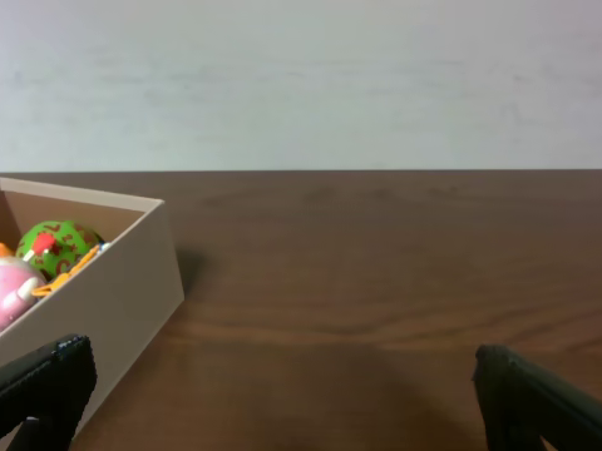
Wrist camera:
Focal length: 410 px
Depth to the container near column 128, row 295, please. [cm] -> 29.5 centimetres
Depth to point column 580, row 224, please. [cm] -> 47.5 centimetres
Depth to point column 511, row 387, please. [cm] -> 8.4 centimetres
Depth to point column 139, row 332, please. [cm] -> 31.3 centimetres
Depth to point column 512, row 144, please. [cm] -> 60.5 centimetres
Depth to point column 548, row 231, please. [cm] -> 46.3 centimetres
